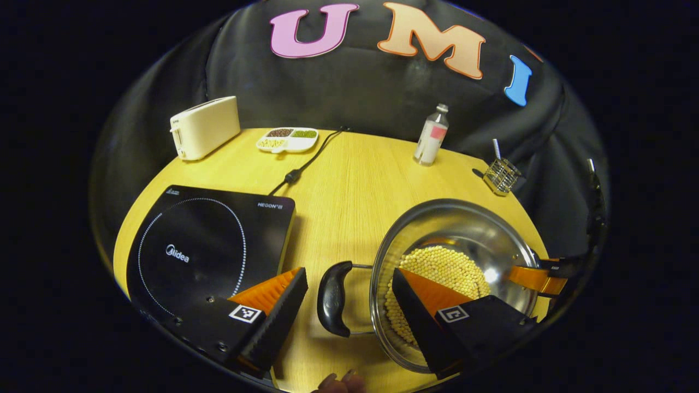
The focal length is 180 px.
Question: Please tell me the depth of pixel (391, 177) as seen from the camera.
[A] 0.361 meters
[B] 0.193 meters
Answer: A

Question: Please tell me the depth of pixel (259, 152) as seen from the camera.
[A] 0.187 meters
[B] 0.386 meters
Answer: B

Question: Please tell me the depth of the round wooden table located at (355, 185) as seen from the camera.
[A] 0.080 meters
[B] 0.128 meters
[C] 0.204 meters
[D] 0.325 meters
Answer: D

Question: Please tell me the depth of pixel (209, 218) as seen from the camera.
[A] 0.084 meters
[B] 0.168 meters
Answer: B

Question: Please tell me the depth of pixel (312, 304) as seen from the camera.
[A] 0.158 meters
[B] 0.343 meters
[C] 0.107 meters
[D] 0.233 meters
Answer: A

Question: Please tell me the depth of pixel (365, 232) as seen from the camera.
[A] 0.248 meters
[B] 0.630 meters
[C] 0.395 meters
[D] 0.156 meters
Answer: A

